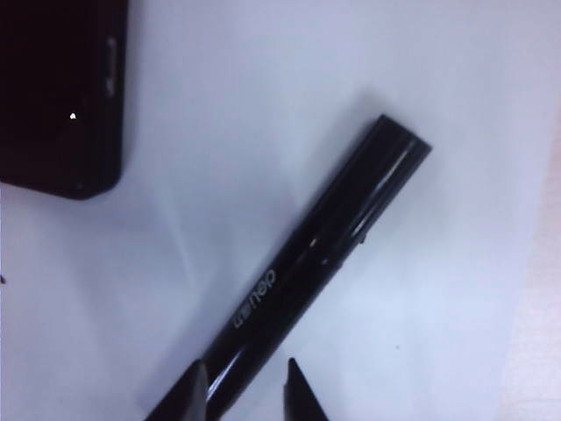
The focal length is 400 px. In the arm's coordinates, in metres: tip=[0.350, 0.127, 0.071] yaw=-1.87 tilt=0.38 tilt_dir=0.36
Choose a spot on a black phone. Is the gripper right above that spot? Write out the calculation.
Black phone: pixel (61, 46)
Spot straight below the gripper: (270, 325)
Gap right in the image ~ -0.057 m
Gap up in the image ~ 0.075 m
Image right, in the arm's axes = (cos(yaw), sin(yaw)) = (cos(-1.87), sin(-1.87)) = (-0.295, -0.956)
Image up, in the arm's axes = (-sin(yaw), cos(yaw)) = (0.956, -0.295)
Move = gap right * image right + gap up * image up = -0.057 * (-0.295, -0.956) + 0.075 * (0.956, -0.295) = (0.089, 0.032) m
Goal = tip + move = (0.350, 0.127) + (0.089, 0.032) = (0.439, 0.159) m
Distance to move = sqrt(0.089**2 + 0.032**2) = 0.095 m
Lined up (within 0.02 m)? 0.095 >= 0.02, so no
